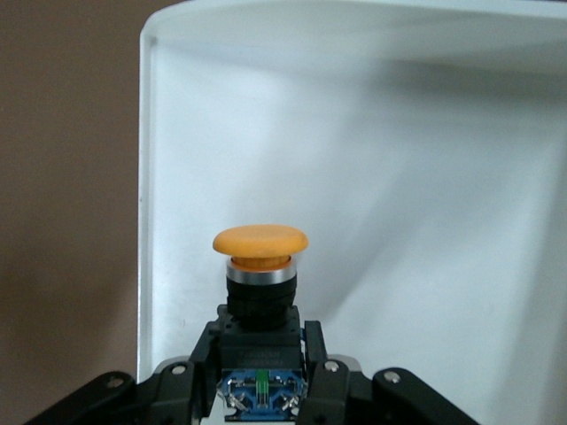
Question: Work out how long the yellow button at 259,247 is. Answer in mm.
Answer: 41

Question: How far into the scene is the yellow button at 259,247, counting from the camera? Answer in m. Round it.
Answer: 0.14

